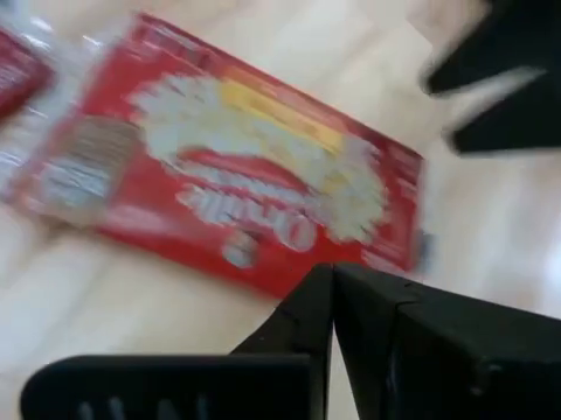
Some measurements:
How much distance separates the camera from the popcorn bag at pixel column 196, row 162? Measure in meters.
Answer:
0.163 meters
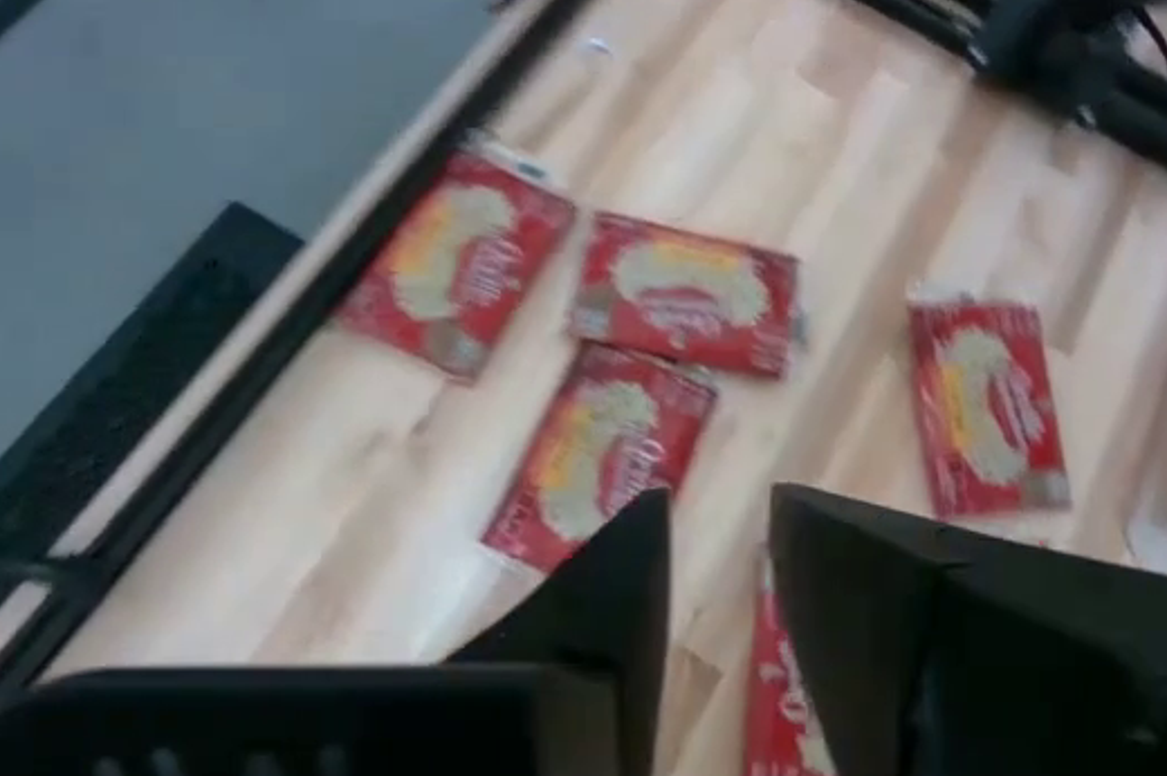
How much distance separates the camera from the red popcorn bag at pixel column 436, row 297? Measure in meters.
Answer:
0.526 meters
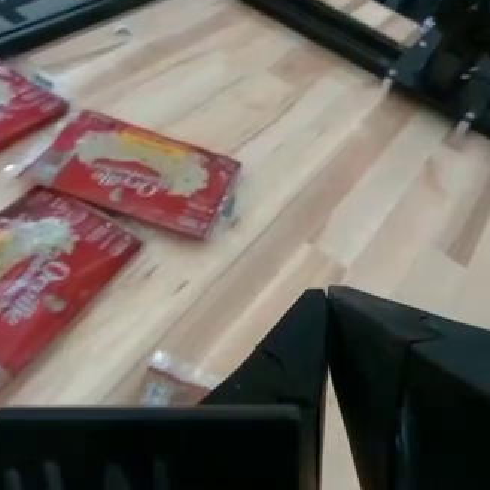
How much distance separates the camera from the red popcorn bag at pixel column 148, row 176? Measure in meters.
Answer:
0.423 meters
